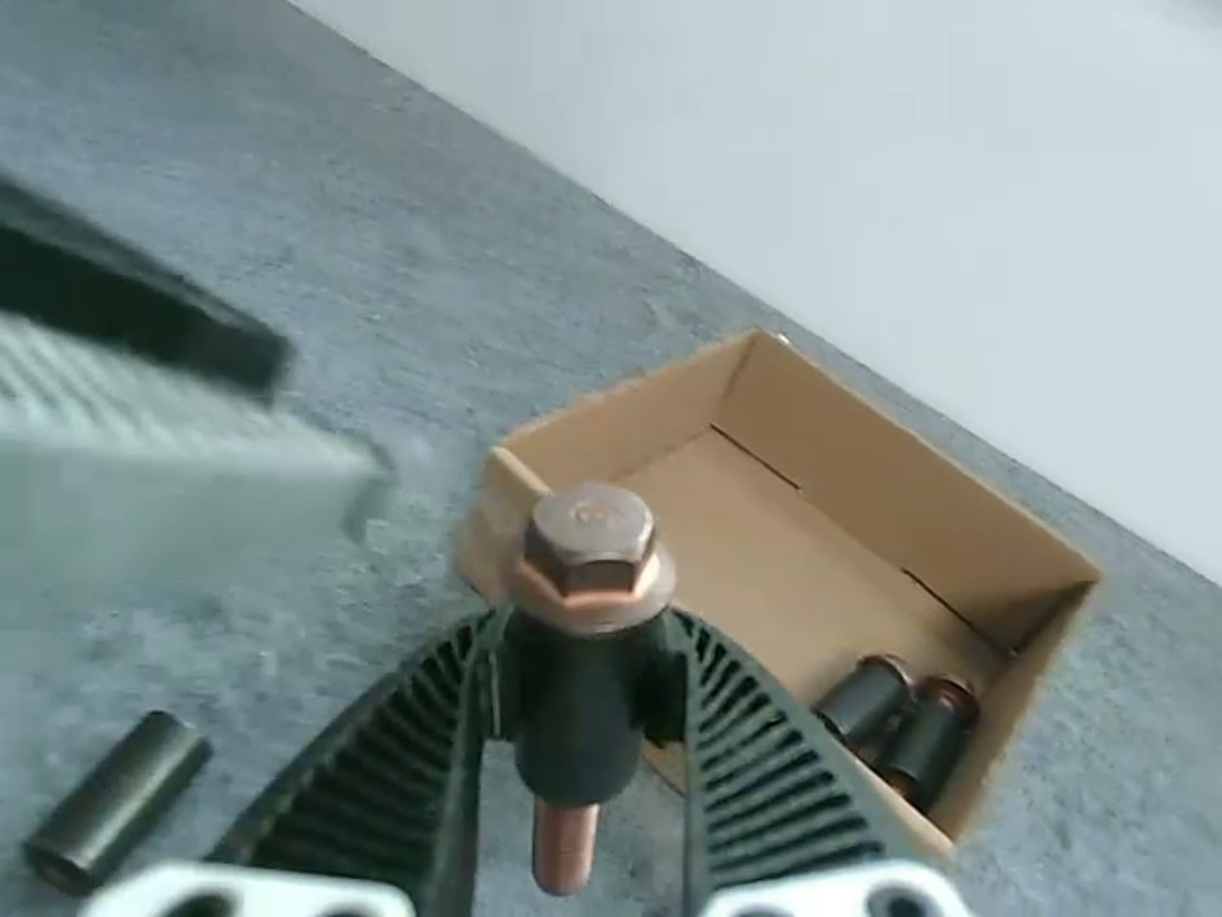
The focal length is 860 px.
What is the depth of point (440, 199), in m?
0.455
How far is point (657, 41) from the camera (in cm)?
47.4
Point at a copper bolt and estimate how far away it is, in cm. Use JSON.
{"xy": [590, 553], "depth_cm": 10.2}
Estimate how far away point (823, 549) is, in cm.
33.6
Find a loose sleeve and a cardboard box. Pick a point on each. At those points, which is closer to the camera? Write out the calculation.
Loose sleeve: at (117, 797), depth ≈ 17.8 cm
Cardboard box: at (965, 497), depth ≈ 31.3 cm
Compare the depths: 17.8 < 31.3
Answer: loose sleeve
